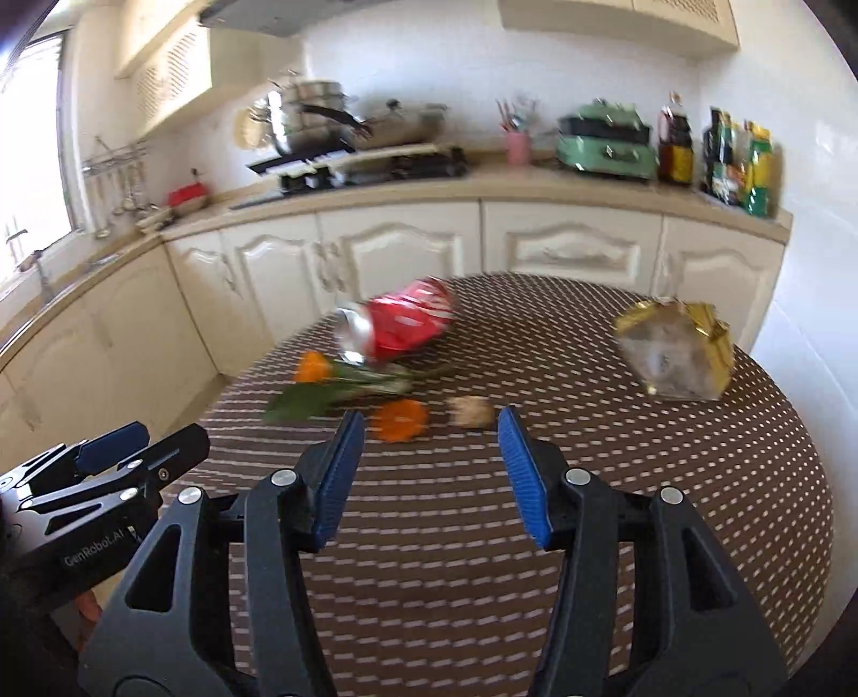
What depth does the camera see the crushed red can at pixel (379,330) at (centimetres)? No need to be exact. 26 centimetres
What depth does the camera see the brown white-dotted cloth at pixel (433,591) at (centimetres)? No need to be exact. 13 centimetres
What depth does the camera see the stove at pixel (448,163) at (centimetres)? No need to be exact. 89 centimetres
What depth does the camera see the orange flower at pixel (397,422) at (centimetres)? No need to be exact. 23 centimetres
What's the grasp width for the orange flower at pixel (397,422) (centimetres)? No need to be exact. 4 centimetres
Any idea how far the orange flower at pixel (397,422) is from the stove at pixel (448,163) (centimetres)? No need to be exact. 87 centimetres
